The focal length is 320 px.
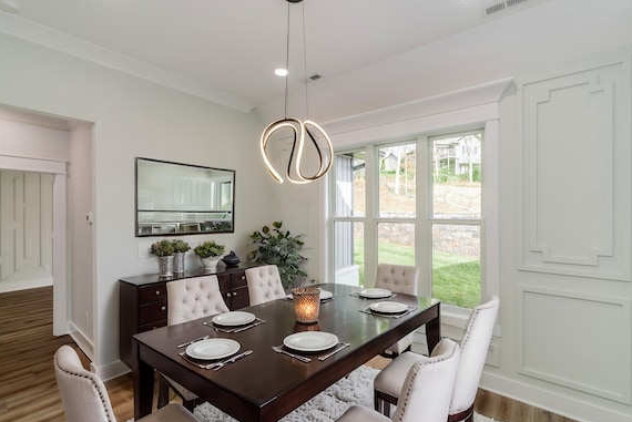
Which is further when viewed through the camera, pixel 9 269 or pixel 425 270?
pixel 9 269

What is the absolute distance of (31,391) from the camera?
275 centimetres

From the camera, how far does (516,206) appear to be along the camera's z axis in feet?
8.88

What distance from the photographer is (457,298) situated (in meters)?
3.21

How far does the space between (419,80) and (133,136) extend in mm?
2945

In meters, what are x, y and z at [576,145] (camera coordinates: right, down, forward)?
(2.00, -0.50, 2.44)

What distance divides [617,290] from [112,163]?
172 inches

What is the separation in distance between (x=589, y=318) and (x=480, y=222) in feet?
3.58

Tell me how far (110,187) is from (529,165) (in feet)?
12.5

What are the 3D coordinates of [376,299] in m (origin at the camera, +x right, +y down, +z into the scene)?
(0.49, 0.72, 2.52)

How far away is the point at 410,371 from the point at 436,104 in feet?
8.97

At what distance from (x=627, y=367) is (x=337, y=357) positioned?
2.26 meters

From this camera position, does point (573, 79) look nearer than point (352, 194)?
Yes

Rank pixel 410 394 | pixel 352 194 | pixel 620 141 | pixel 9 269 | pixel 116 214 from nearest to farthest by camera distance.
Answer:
pixel 410 394 → pixel 620 141 → pixel 116 214 → pixel 352 194 → pixel 9 269

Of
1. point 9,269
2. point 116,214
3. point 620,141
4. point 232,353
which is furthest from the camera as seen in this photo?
point 9,269

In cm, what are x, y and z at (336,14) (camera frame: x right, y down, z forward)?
(16, -148, 242)

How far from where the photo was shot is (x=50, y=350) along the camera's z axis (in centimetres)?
362

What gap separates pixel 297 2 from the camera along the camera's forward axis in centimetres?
226

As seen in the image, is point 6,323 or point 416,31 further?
point 6,323

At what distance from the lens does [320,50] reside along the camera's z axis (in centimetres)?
293

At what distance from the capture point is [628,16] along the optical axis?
7.05 feet

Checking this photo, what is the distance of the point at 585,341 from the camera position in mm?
2380

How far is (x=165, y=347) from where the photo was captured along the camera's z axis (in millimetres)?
1622
